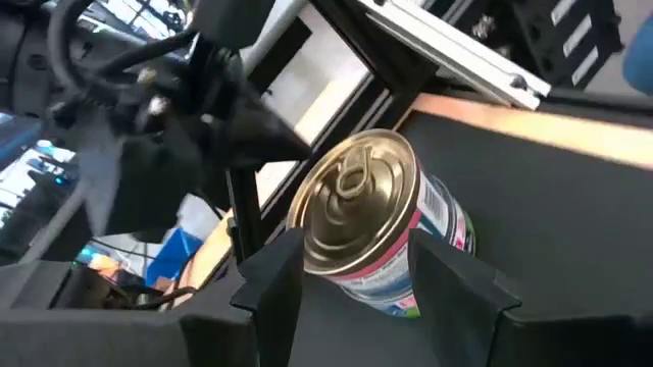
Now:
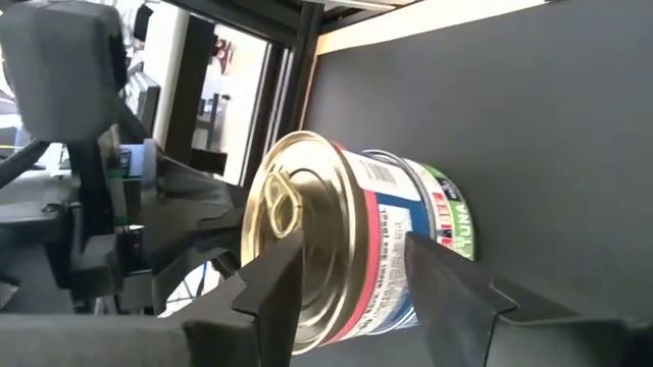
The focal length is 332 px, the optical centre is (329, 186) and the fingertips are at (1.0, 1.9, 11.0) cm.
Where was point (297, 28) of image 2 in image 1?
[407, 78]
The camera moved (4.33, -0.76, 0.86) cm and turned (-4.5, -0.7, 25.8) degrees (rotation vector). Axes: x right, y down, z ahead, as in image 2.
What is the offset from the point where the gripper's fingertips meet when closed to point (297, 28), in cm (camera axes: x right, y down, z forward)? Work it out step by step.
Match in image 1: (407, 78)
Lens distortion: small
Without the rotation = (407, 78) rotated by (4.5, 0.7, -25.8) degrees = (351, 24)
Disparity in x = 351 - 297 = 54 px
Pixels from centre = 351 - 329 = 22 px
Depth = (focal length * move right - pixels from centre * move ahead) / disparity = (332 * 4.33 - 22 * 0.86) / 54 = (1437.56 - 18.92) / 54 = 1418.64 / 54 = 26.3 cm
Right of the camera ~ -2.5 cm
Down from the camera ~ -12.7 cm
From the fingertips = (right, down, depth) - fingertips = (-2.5, -12.7, 26.3) - (1.0, 1.9, 11.0) = (-3.5, -14.6, 15.3) cm
Would closing now pinch that exact spot? no
